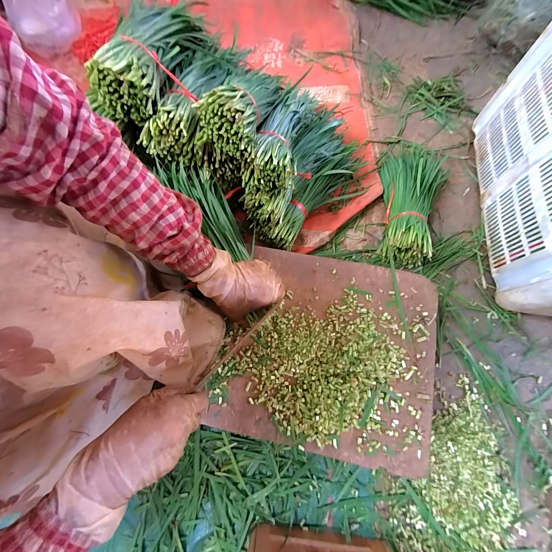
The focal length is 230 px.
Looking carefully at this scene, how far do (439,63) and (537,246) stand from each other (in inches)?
30.81

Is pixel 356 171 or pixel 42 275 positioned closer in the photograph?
pixel 42 275

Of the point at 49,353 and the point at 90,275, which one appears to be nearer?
the point at 49,353

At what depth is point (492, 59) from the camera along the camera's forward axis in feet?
2.68

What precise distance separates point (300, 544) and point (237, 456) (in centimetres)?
18.5

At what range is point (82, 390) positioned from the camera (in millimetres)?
373

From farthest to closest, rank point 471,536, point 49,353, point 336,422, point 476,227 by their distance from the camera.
point 476,227
point 471,536
point 336,422
point 49,353

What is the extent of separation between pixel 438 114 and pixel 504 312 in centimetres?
63.7

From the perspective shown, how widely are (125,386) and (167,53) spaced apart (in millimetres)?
610

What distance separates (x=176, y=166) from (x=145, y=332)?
36.0 centimetres

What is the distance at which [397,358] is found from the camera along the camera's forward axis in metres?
0.41

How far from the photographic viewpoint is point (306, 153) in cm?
55.5

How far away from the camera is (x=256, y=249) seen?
46.8 centimetres

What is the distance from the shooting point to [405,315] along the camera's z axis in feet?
1.41

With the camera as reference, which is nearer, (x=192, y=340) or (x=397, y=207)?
(x=192, y=340)

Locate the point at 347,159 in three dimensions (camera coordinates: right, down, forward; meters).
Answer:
(0.189, -0.311, 0.621)

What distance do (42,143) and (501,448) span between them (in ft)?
2.88

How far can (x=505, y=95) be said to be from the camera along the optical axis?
23.75 inches

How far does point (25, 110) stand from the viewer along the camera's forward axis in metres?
0.16

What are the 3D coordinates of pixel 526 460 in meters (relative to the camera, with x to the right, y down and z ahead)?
(0.533, 0.394, 0.498)

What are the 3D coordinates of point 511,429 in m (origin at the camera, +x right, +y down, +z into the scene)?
(0.519, 0.338, 0.514)

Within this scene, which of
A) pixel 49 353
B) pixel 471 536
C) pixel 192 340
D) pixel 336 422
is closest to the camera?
pixel 49 353

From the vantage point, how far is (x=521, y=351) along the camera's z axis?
1.831ft
